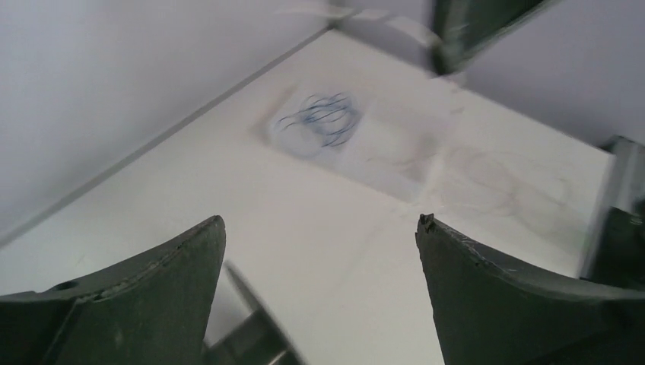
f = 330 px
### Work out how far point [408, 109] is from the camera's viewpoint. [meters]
Close to 0.697 m.

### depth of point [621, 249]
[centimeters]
Roughly 47.9 cm.

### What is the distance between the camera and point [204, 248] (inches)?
About 4.8 in.

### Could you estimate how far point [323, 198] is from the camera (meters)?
Around 0.556 m.

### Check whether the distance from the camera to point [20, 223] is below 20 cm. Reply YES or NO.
NO

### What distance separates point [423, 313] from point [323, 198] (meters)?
Looks like 0.233 m.

